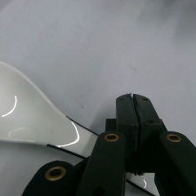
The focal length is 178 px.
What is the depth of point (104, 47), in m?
0.144
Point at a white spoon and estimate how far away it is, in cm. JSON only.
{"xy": [3, 106], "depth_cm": 10.1}
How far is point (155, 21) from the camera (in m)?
0.165
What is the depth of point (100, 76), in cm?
13.1
